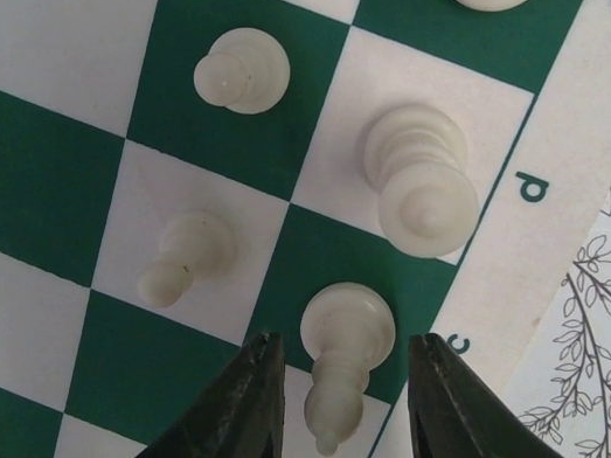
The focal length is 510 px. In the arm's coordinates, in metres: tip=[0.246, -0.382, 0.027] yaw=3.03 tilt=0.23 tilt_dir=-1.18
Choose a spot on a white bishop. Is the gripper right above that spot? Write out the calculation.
White bishop: at (348, 334)
Where the gripper would land: (344, 361)
Error right in the picture ≈ 0.001 m
Error up in the picture ≈ 0.003 m
Picture right, in the arm's axes = (cos(yaw), sin(yaw)) = (cos(3.03), sin(3.03)) = (-0.994, 0.111)
Picture up, in the arm's axes = (-sin(yaw), cos(yaw)) = (-0.111, -0.994)
Move = error right × picture right + error up × picture up = 0.001 × (-0.994, 0.111) + 0.003 × (-0.111, -0.994) = (-0.001, -0.003) m
New position = tip + move = (0.246, -0.382) + (-0.001, -0.003) = (0.245, -0.385) m
Distance to move = √((-0.001)² + (-0.003)²) = 0.003 m
Lined up (within 0.02 m)? 0.003 < 0.02, so yes
